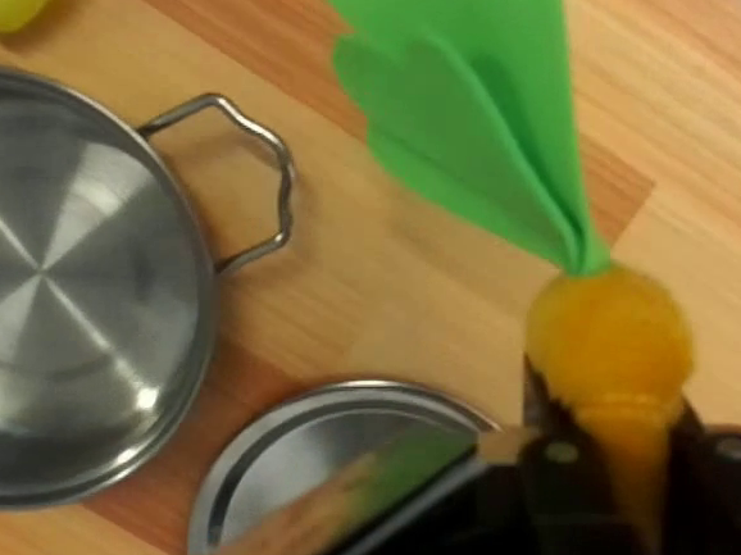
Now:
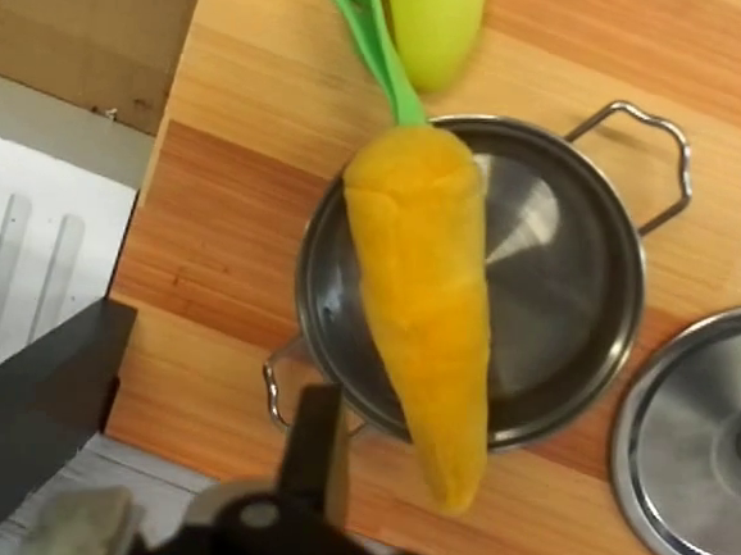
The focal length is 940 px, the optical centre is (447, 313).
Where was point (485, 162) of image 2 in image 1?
[60, 138]
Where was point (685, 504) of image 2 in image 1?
out of view
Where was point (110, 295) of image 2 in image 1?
out of view
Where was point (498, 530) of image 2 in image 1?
out of view
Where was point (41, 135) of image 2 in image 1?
out of view
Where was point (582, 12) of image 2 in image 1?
out of view
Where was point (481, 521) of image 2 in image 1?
out of view
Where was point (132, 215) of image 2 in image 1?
out of view
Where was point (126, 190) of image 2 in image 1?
out of view
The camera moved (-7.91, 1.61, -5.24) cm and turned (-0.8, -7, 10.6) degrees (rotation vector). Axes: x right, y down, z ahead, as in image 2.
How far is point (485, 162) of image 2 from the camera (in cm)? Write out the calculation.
In image 1: (60, 138)
Lens distortion: small
Corrected for the turn = (60, 138) rotated by (0.8, 7, -10.6) degrees = (162, 193)
Shift in x = 162 - 485 = -323 px
Pixels from centre = 162 - 447 = -285 px
Depth = (focal length * move right - pixels from centre * move ahead) / shift = (940 * (-7.91) - (-285) * (-5.24)) / (-323) = (-7435.4 - 1493.4) / (-323) = -8928.8 / (-323) = 27.6 cm
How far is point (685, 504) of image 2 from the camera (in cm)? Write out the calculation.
In image 1: out of view, so can't triangulate
Depth ~ 29.7 cm
